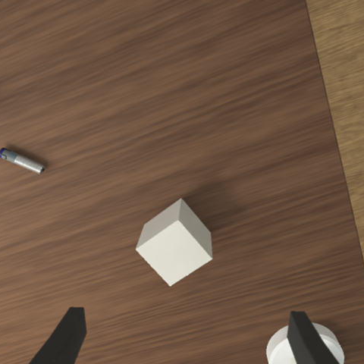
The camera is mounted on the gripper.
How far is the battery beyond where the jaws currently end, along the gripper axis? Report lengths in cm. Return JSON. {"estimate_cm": 19.2}
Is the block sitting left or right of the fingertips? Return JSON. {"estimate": "left"}
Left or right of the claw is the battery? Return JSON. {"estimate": "left"}
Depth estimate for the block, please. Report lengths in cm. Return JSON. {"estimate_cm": 30.2}
